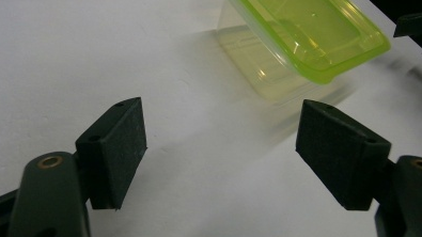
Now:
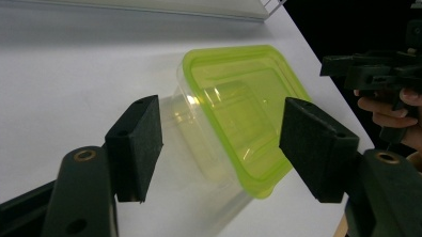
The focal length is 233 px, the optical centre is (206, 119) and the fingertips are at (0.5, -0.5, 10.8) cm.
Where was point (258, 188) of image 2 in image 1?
[318, 77]
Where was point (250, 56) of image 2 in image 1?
out of view
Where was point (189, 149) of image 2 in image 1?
[240, 71]
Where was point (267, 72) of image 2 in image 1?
out of view
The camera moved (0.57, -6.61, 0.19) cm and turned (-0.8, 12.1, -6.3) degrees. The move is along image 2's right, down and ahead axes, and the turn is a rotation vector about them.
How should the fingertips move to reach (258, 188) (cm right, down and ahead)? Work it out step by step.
Same point in image 1: (318, 77)
Lens distortion: small
Corrected for the turn = (318, 77) rotated by (0.8, -12.1, 6.3) degrees = (266, 86)
Shift in y = 86 − 188 = -102 px
Pixels from centre = 86 − 119 = -33 px
Depth = (focal length × move down − pixels from centre × move ahead) ÷ shift = (233 × (-6.61) − (-33) × 0.19) ÷ (-102) = (-1540.13 − (-6.27)) ÷ (-102) = -1533.86 ÷ (-102) = 15.0 cm
Right of the camera = (x − centre x) × depth ÷ focal length = (258 − 206) × 15.0 ÷ 233 = 3.3 cm
Down from the camera = (y − centre y) × depth ÷ focal length = (188 − 119) × 15.0 ÷ 233 = 4.4 cm
From the fingertips = (right, down, depth) − fingertips = (3.3, 4.4, 15.0) − (0.5, -0.5, 10.8) = (2.8, 4.9, 4.2) cm
If I closed now, would that point be between the fingertips? no
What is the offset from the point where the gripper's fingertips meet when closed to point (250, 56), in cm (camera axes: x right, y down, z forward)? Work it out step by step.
Same point in image 1: out of view, so can't triangulate
Depth ≈ 22.7 cm
Right of the camera = (x − centre x) × depth ÷ focal length = (250 − 206) × 22.7 ÷ 233 = 4.3 cm
Down from the camera = (y − centre y) × depth ÷ focal length = (56 − 119) × 22.7 ÷ 233 = -6.1 cm
From the fingertips = (right, down, depth) − fingertips = (4.3, -6.1, 22.7) − (0.5, -0.5, 10.8) = (3.8, -5.6, 11.9) cm
If I closed now, would that point be between the fingertips? no
